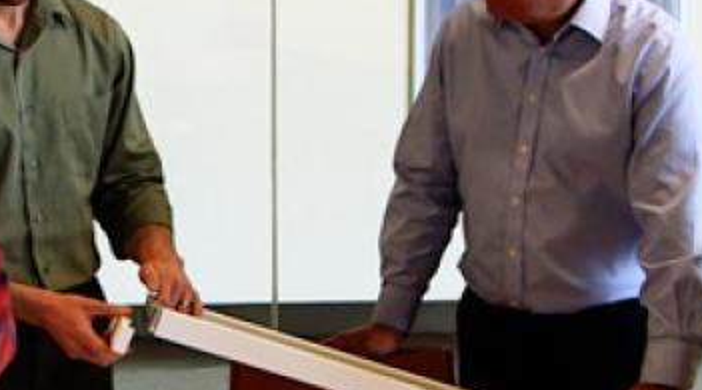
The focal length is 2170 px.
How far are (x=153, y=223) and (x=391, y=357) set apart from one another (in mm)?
461

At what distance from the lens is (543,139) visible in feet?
11.9

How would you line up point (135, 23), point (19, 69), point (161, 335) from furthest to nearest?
point (135, 23)
point (19, 69)
point (161, 335)

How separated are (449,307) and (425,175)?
2.86 metres

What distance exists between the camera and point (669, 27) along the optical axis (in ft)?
11.7

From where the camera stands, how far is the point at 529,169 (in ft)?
12.0

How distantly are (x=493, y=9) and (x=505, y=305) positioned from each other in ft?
1.68

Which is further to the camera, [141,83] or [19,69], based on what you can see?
[141,83]

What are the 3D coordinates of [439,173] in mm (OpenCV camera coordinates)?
(154, -38, 3785)

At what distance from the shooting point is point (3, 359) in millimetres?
2410

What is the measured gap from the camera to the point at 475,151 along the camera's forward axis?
3.72m

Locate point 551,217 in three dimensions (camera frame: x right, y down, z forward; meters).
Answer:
(0.34, 0.04, 3.64)

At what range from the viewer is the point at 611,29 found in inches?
142

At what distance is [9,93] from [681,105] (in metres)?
1.09

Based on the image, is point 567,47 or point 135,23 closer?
point 567,47

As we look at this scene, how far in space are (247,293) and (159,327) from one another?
3.48 meters

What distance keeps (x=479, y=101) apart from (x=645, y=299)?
0.49 metres

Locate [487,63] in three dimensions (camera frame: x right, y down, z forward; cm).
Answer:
(23, -23, 371)

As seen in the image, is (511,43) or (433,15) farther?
(433,15)

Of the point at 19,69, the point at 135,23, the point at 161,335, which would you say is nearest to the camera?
the point at 161,335

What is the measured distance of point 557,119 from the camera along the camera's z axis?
3.61 meters

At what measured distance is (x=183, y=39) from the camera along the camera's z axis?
20.9 feet

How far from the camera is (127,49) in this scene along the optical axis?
3.73 meters
